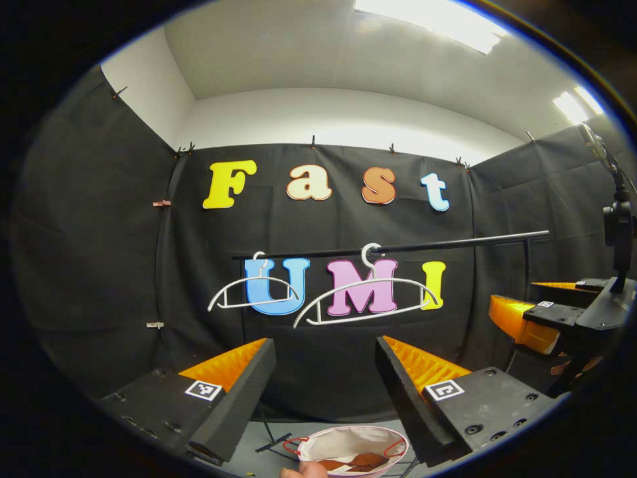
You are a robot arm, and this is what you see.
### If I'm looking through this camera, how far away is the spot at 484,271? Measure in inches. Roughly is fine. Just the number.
39

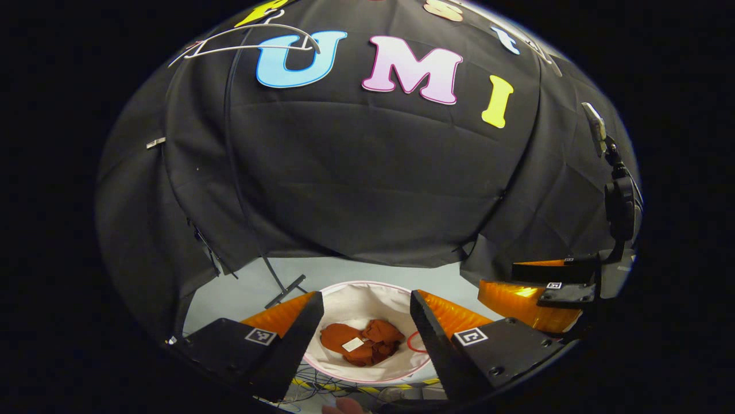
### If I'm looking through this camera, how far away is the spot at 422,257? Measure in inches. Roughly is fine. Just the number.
39

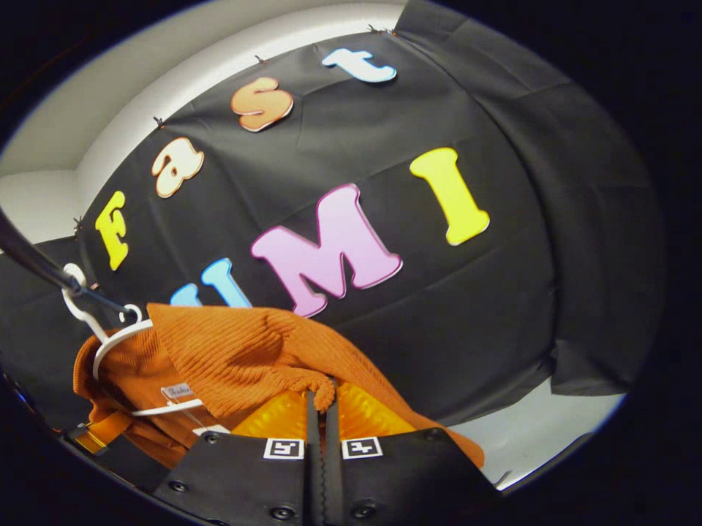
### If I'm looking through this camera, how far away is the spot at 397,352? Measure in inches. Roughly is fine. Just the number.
25

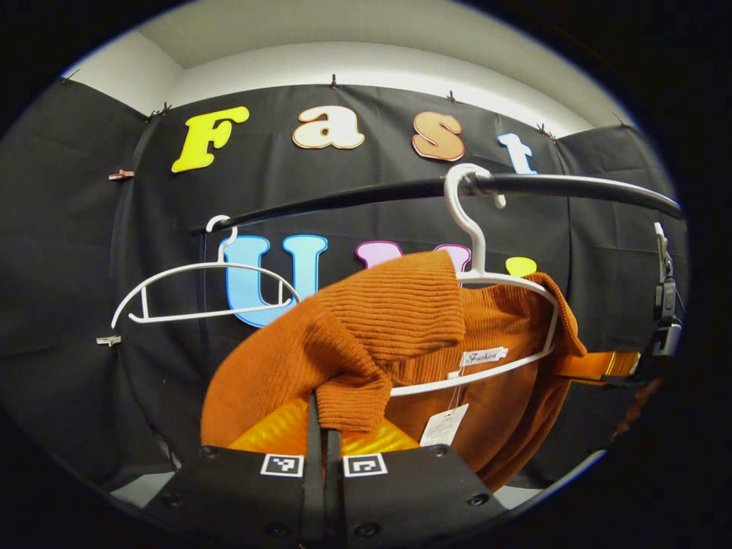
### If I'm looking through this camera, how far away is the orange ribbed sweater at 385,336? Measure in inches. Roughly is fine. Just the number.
4

